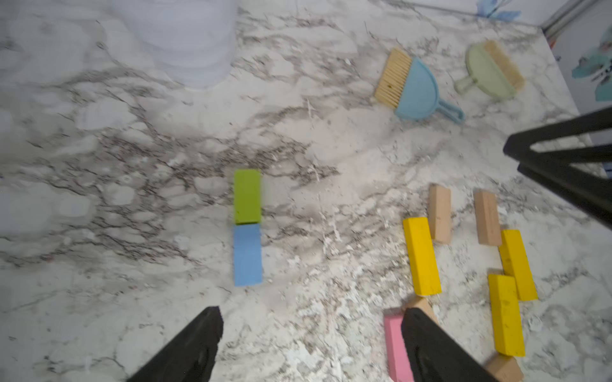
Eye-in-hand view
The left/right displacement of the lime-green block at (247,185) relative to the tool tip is seven centimetres left.
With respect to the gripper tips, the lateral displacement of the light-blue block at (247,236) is seven centimetres left.
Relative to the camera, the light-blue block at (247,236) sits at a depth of twenty-four centimetres.
